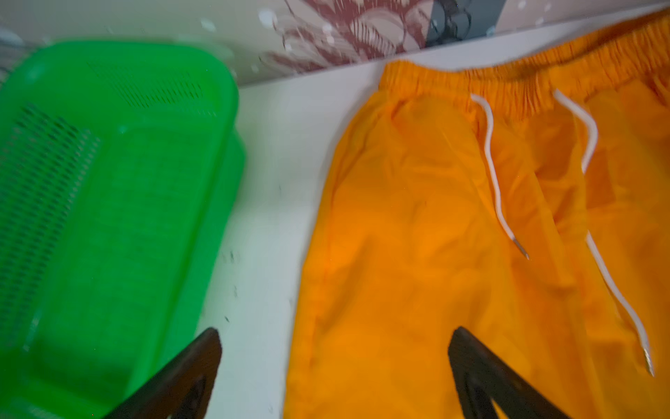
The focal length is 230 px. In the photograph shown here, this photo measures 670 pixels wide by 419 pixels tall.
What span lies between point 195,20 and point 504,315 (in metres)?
0.412

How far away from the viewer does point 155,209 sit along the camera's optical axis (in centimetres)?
29.2

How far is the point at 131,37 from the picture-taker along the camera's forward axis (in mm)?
269

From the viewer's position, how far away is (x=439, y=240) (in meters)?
0.218

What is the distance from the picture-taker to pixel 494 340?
7.63 inches

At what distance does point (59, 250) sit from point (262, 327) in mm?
272

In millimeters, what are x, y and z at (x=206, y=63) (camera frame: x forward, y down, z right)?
(216, -120, -117)

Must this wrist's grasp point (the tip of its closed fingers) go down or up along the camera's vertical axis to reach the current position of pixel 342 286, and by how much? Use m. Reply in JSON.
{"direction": "down", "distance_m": 0.027}

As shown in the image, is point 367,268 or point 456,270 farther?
point 367,268

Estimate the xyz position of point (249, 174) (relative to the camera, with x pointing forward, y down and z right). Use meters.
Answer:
(0.293, -0.035, -0.104)

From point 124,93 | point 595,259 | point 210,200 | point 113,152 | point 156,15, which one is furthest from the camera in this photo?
point 113,152

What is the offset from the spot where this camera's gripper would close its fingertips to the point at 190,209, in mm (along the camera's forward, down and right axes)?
(90, -47, -111)

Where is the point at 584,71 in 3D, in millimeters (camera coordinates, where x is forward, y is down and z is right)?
(250, -132, 267)

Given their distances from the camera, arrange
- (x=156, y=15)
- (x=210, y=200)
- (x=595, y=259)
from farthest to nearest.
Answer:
(x=156, y=15)
(x=595, y=259)
(x=210, y=200)

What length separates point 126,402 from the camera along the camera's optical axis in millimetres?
61

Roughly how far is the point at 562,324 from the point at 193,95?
1.334ft

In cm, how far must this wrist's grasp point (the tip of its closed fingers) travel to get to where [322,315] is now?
15.1

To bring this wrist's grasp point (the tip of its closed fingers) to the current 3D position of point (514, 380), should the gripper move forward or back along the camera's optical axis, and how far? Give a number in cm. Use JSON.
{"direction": "back", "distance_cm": 2.8}

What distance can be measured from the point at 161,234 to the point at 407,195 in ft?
0.943

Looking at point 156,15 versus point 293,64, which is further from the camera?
point 293,64

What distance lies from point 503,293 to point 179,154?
1.267 feet

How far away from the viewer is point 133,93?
27.9 cm

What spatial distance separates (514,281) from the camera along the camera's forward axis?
21.2cm

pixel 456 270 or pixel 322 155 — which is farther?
pixel 322 155

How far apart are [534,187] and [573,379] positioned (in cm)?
15.0

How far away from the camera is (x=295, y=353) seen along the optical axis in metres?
0.230

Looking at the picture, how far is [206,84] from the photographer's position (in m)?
0.231
